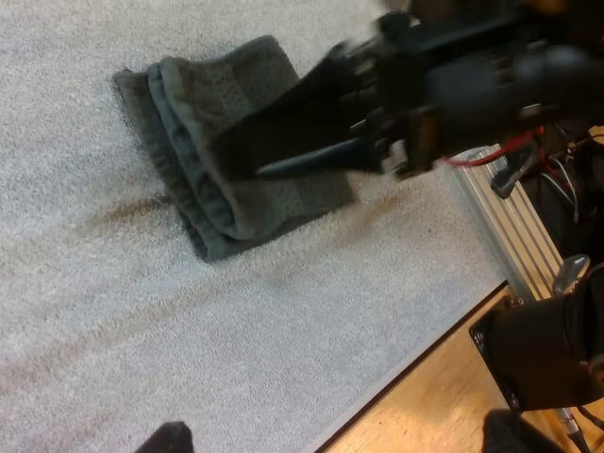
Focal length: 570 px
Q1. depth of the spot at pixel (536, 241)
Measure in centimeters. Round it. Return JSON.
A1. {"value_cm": 59}

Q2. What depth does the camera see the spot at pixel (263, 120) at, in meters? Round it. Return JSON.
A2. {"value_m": 0.27}

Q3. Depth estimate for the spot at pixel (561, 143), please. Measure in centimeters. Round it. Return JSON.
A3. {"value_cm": 120}

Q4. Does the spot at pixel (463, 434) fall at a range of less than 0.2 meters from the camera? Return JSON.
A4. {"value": false}

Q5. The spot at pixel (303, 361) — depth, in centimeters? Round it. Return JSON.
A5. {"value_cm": 42}

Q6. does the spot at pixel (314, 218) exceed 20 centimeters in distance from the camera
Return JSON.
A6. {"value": true}

